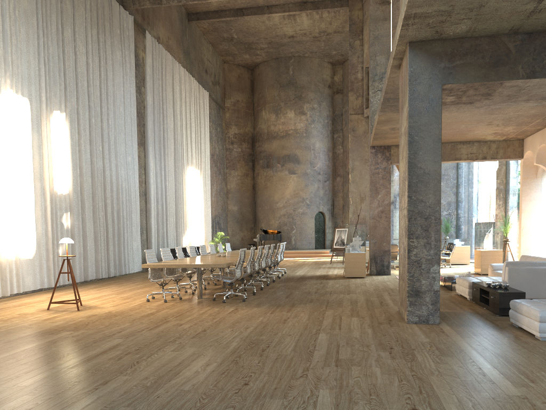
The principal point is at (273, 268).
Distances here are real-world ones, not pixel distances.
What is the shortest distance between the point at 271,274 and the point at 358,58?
11589mm

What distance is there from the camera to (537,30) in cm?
603

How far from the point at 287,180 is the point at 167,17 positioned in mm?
11168

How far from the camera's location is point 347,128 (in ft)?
92.7

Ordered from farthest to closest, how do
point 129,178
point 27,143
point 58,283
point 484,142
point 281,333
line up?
point 129,178, point 484,142, point 58,283, point 27,143, point 281,333

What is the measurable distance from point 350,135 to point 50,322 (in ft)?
54.5

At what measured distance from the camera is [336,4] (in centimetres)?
2065

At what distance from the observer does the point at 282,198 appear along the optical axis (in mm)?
27934

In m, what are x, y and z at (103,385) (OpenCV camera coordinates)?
(-1.47, 1.02, 4.07)

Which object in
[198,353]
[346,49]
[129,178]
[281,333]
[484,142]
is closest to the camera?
[198,353]

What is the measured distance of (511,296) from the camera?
7.00 m

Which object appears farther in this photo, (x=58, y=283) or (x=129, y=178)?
(x=129, y=178)

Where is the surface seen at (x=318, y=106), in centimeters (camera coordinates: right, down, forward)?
(267, -958, 2776)

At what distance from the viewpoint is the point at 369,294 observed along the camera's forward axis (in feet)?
32.2

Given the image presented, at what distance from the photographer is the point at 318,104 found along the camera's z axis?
27742mm

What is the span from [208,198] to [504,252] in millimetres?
14108

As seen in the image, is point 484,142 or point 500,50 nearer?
point 500,50

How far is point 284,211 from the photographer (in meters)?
28.0

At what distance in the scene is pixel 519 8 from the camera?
17.8 feet

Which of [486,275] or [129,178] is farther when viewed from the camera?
[129,178]

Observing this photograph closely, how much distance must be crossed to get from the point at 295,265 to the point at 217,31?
517 inches

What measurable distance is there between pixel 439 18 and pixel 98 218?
10793 mm

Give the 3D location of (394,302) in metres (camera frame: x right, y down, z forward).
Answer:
(2.24, 0.63, 8.65)
